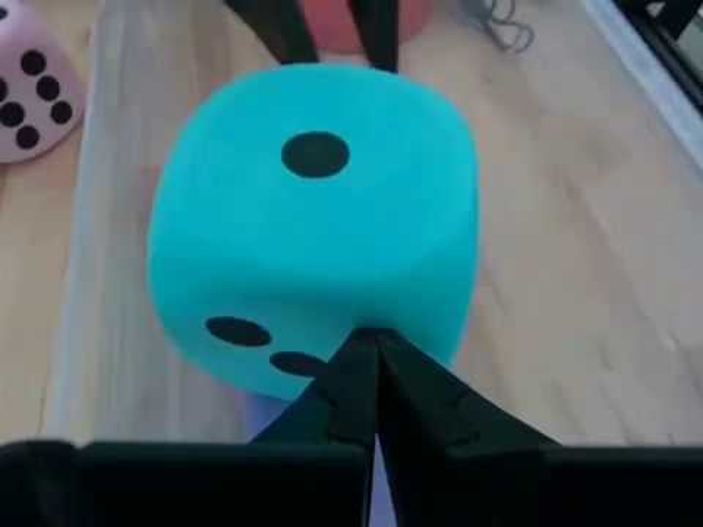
Q1. Compute the depth of point x=538, y=158 in camera coordinates. Give it in cm. Just the number.
A1. 34.4

Q2. distance camera point x=229, y=70
Give it in cm. Just the number.
A2. 37.6

Q3. What is the distance between point x=229, y=463 and point x=196, y=393, measured point to point? Give it in cm. Just the number.
A3. 23.2

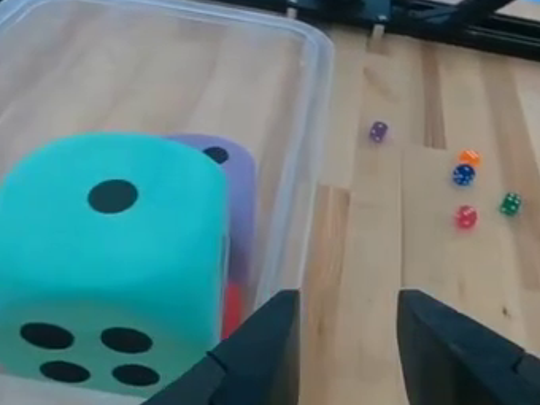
Q4. Compute the depth of point x=266, y=377 in camera coordinates. Give it in cm. Just the number.
A4. 6.6

Q5. distance camera point x=347, y=380
Give it in cm. Just the number.
A5. 31.4

Q6. What is the distance between point x=340, y=53 and point x=266, y=377, measured point to point? Give it in cm. Just the number.
A6. 56.7

